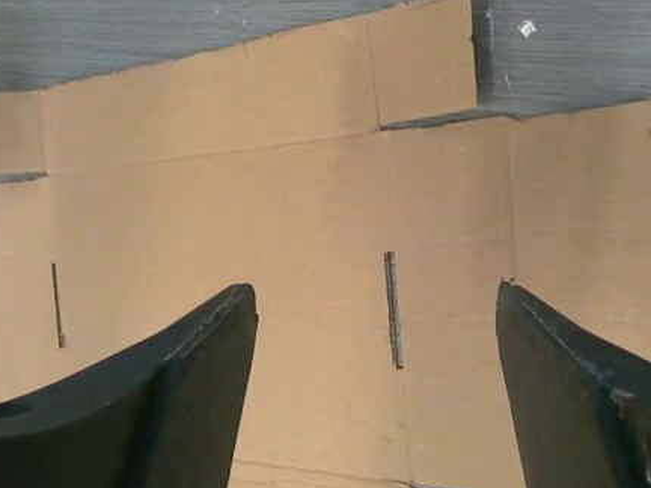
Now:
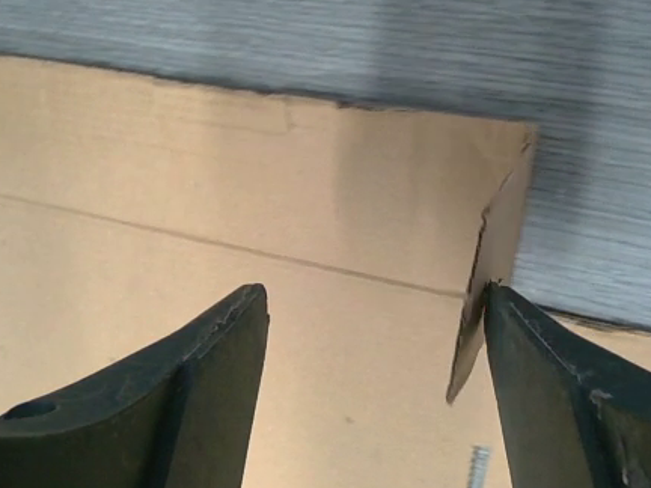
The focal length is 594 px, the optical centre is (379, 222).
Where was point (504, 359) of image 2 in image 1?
on the gripper
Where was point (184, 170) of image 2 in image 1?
hidden
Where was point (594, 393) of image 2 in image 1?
on the gripper
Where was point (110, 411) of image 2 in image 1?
on the gripper
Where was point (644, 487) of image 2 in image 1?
on the gripper
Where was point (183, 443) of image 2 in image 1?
on the gripper
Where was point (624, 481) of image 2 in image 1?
on the gripper
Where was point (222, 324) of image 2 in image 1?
on the gripper
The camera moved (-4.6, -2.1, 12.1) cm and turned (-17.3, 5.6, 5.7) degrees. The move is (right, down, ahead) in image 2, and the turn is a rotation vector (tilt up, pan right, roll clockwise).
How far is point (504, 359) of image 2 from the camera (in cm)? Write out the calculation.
Match in image 1: it moves with the camera, so can't triangulate
Estimated depth ≈ 12.6 cm
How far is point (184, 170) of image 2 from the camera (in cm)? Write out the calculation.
Match in image 1: hidden, so can't triangulate
Estimated depth ≈ 21.3 cm
